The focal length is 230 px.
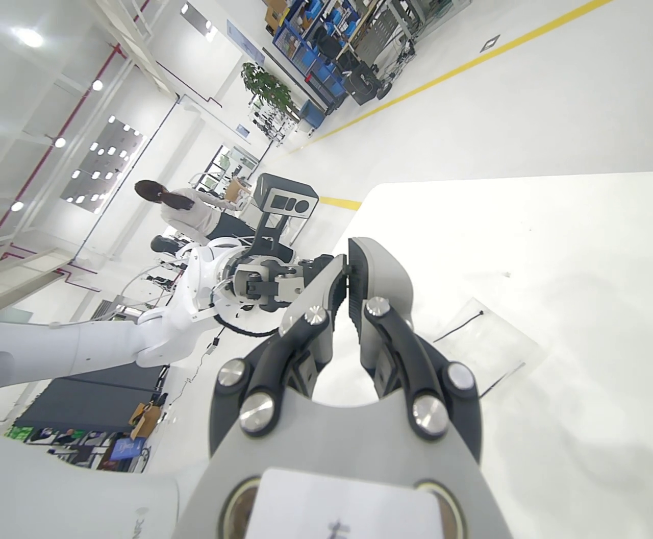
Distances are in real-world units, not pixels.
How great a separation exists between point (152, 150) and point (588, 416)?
7526mm

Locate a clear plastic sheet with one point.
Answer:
(489, 346)

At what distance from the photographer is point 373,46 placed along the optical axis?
11.345 feet

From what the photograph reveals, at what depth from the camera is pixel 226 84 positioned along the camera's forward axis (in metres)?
5.435

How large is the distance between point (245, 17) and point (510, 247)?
5.637m

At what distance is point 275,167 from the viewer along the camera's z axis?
5835 mm

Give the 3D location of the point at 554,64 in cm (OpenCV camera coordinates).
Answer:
(122.8, -110.7, 133.7)

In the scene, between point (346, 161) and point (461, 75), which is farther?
point (346, 161)

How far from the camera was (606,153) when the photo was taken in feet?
3.032

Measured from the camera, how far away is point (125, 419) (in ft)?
10.878

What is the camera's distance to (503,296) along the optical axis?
1.100 feet

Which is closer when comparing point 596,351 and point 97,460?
point 596,351

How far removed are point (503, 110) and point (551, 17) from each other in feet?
2.633

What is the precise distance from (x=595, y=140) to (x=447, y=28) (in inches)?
110.90

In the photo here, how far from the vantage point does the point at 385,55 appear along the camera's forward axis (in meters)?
3.764

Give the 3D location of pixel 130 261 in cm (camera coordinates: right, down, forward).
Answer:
(-538.3, 22.1, 566.8)

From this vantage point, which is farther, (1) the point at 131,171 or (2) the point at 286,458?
(1) the point at 131,171

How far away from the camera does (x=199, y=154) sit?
575.1 centimetres
